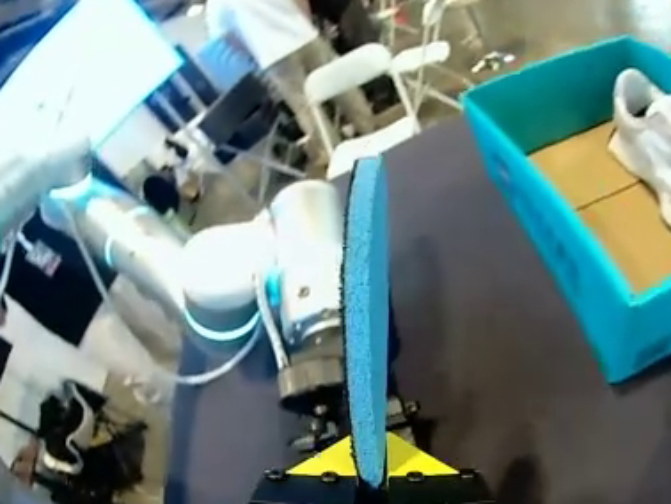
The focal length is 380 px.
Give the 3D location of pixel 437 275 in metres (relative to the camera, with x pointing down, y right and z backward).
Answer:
(0.029, 0.129, -0.459)

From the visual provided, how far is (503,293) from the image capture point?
389 millimetres

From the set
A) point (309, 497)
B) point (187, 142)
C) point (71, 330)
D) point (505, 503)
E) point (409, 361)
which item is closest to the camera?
point (309, 497)

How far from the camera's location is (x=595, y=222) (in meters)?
0.365

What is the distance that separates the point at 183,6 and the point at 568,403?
598.7cm

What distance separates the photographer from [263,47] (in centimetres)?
194.4

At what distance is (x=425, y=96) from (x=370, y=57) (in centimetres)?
120.9

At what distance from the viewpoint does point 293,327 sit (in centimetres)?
36.8

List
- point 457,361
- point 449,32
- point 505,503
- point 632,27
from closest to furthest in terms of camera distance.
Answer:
point 505,503
point 457,361
point 632,27
point 449,32

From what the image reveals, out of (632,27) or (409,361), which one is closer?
(409,361)

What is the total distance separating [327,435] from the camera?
30.8 centimetres

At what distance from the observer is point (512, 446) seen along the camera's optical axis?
277 mm

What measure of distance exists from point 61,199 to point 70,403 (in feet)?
5.527

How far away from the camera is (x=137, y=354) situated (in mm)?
1167

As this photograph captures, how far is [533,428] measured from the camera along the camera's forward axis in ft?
0.907

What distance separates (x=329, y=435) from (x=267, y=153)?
281.7 cm

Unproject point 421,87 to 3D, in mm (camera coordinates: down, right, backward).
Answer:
(-1065, 520, -2187)

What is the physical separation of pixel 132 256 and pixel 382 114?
8.464 ft

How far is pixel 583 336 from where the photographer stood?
30.2cm

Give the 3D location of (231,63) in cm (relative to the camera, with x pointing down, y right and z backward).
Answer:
(-158.2, -88.5, -274.6)

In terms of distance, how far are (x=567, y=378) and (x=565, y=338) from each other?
0.045 metres

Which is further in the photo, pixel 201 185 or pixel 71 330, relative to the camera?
pixel 201 185
